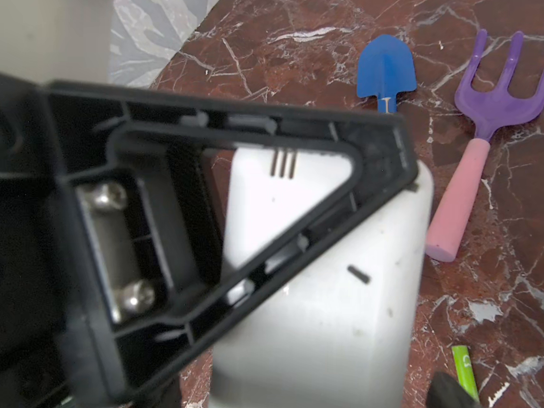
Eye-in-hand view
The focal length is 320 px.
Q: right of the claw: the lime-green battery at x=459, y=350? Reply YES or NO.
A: YES
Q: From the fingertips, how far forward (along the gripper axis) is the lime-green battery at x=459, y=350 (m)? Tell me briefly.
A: 0.097 meters more.
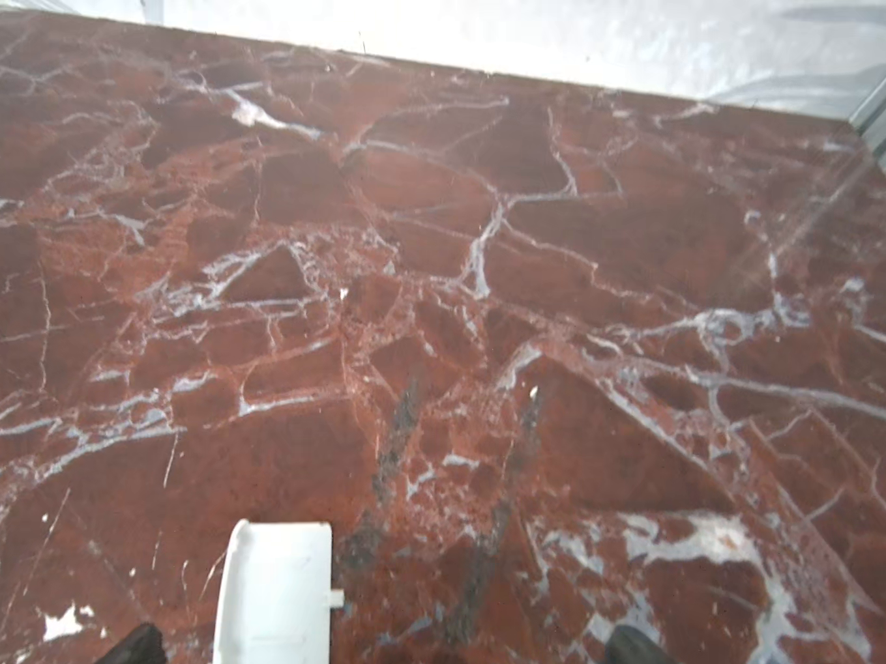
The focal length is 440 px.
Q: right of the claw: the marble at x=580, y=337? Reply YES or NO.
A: YES
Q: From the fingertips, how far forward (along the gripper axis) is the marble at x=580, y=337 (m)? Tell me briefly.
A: 0.143 meters more.
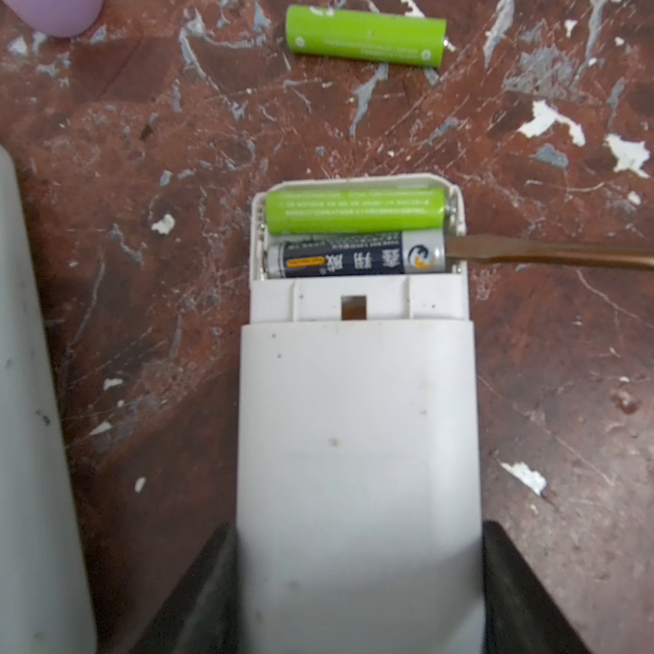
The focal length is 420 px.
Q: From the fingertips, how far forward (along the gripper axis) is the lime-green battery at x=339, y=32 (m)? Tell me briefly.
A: 0.070 meters more.
